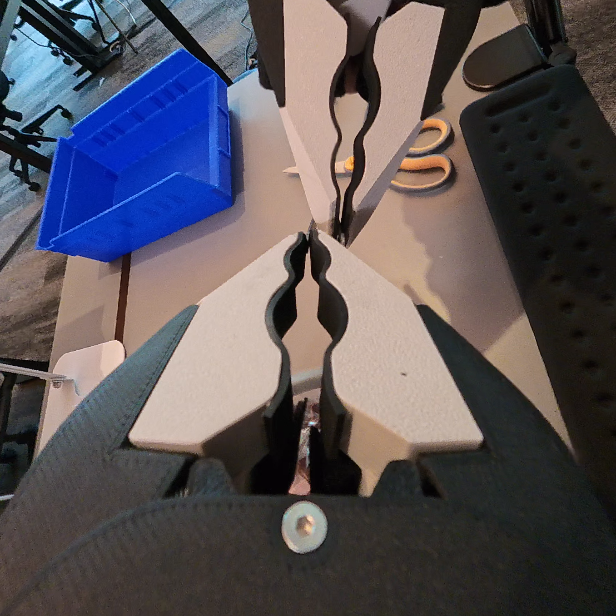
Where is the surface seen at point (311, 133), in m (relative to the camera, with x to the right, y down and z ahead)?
(0.002, -0.073, 0.145)

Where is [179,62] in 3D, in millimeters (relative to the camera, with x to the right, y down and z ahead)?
(-178, -342, 475)

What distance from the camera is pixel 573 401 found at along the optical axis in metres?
0.26

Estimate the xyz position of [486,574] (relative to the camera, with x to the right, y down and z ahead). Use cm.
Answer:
(2.2, 3.2, 4.8)

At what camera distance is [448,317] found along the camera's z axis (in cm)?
32.6

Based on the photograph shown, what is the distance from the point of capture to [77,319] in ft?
1.98

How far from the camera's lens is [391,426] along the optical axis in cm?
6.8

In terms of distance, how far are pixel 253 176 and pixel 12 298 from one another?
2663 mm

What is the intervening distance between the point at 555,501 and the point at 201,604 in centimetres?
5.2

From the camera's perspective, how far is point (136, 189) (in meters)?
0.61

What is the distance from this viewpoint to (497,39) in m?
0.35

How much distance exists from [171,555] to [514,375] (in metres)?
0.30

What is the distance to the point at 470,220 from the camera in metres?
0.33

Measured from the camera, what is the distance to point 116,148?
1.965 feet

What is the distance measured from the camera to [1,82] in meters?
2.21
